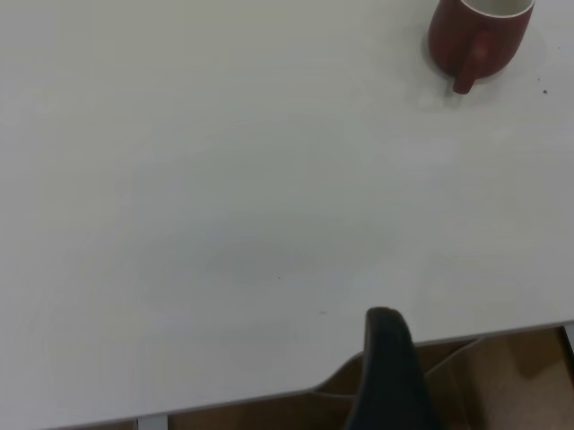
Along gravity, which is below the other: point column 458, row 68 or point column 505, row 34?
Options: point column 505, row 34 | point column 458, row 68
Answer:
point column 458, row 68
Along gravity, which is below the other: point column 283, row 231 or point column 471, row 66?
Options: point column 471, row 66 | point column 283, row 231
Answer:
point column 283, row 231
